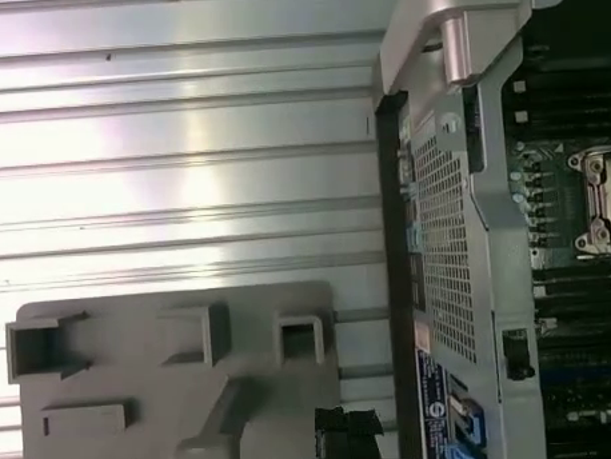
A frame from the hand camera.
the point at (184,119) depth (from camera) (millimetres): 373
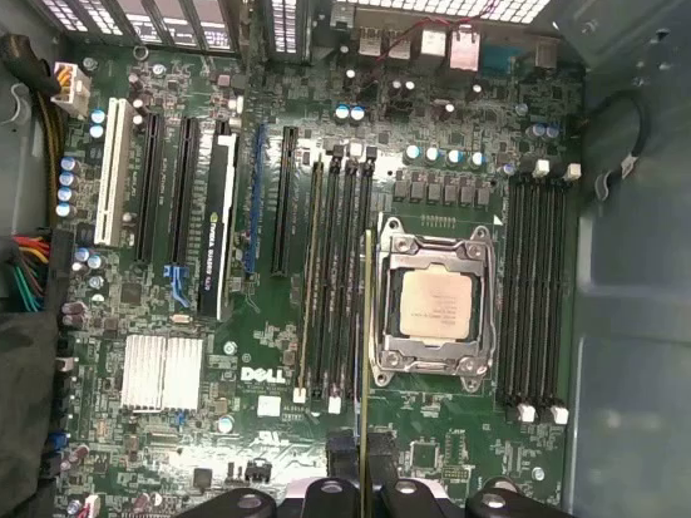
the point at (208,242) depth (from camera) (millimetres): 231
